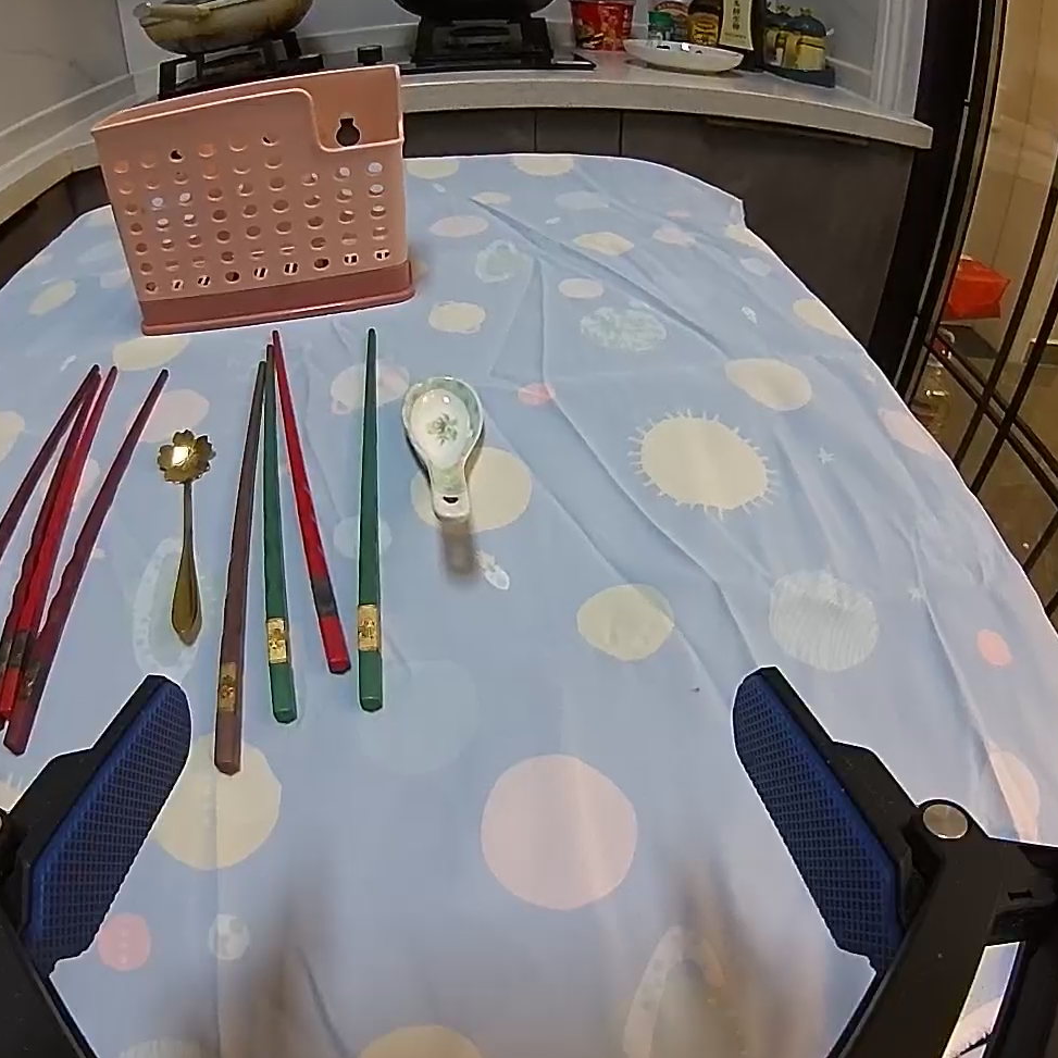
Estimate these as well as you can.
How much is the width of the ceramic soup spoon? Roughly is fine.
approximately 3 cm

